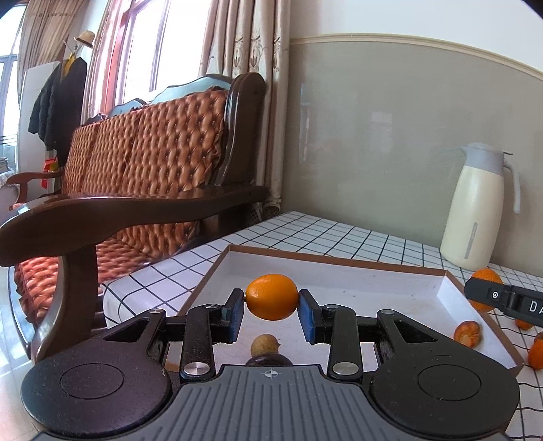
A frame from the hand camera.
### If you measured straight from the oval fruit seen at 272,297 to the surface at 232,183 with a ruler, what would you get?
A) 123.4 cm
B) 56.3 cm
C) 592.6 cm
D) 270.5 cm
B

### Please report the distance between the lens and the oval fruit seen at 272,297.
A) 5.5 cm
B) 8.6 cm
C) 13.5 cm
C

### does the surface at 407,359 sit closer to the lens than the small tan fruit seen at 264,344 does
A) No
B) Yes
B

